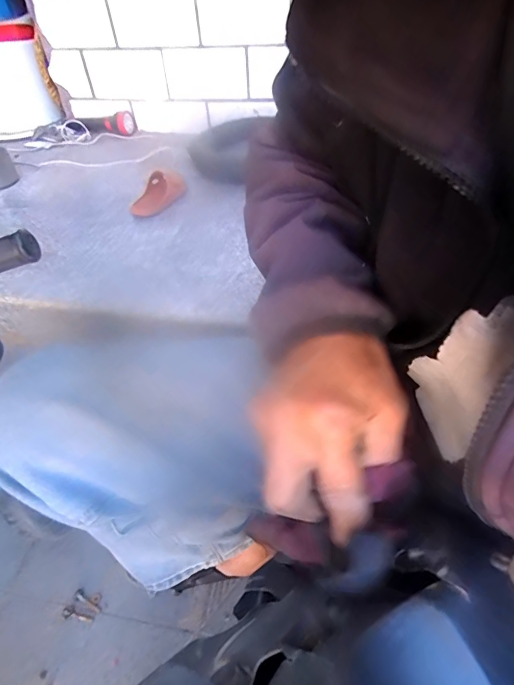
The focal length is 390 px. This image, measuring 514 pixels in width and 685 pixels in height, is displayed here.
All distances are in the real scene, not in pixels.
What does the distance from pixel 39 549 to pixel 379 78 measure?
75.0cm

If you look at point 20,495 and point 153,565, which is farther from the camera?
point 153,565

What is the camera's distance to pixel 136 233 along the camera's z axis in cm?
102.2

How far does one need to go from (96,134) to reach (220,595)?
1575 millimetres

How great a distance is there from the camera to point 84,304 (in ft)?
2.726

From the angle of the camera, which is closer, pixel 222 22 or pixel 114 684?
pixel 114 684

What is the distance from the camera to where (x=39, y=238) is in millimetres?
990

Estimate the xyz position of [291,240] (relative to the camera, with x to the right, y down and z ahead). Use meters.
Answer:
(0.025, -0.072, 0.276)

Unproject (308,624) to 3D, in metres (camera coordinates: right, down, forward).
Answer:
(0.027, 0.145, 0.201)

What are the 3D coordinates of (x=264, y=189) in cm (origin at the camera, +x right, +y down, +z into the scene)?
(0.7, -12.9, 32.9)

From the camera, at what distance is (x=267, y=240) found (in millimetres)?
297

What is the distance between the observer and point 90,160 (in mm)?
1404

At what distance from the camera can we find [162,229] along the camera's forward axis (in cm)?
103.5

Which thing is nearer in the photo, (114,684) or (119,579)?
(114,684)

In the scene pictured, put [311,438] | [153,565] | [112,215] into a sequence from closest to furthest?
[311,438], [153,565], [112,215]

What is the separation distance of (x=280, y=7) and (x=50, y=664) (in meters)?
1.642

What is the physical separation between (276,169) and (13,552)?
691 millimetres

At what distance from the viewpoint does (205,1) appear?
1173mm

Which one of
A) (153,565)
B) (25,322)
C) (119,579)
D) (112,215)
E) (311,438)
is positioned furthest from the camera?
(112,215)

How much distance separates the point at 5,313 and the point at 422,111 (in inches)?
38.09

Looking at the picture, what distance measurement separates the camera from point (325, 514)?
226 mm

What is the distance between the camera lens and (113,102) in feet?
4.822

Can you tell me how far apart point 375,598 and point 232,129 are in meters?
1.460
